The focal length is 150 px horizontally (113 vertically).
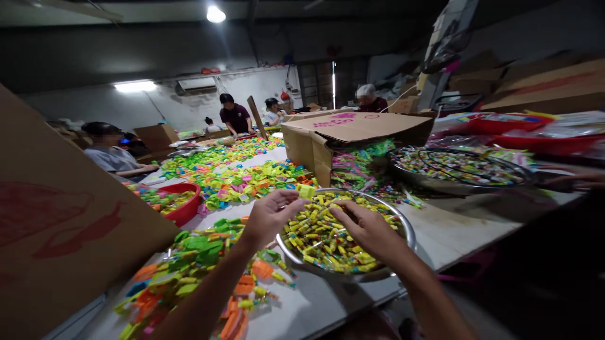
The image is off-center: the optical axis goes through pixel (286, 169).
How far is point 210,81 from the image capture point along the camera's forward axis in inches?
148.29

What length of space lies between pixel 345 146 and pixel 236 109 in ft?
6.57

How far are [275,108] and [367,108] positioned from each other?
1453 mm

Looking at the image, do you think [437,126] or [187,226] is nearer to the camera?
[187,226]

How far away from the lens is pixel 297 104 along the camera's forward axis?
5195 millimetres

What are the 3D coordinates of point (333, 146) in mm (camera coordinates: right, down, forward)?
(227, -146, 707)

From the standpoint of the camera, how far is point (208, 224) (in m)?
0.61

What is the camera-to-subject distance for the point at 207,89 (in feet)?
13.09

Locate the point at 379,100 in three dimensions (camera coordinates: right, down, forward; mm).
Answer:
(1094, -1064, 1718)

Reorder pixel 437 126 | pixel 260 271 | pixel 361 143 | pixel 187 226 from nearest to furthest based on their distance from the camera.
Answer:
pixel 260 271
pixel 187 226
pixel 361 143
pixel 437 126

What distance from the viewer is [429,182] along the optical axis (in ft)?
1.67

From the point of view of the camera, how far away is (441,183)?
1.580 ft

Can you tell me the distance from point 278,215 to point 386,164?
2.097ft

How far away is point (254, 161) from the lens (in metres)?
1.27

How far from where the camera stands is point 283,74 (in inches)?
175.09

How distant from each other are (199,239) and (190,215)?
32.7 centimetres

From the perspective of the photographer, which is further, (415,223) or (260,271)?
(415,223)

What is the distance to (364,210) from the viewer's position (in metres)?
0.25

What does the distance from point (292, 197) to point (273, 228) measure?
0.265 ft

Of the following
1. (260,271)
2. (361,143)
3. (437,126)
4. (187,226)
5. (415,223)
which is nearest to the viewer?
(260,271)

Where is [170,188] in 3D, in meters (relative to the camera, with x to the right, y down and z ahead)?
(-0.599, 0.130, 0.766)

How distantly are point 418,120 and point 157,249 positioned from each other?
1.19 m
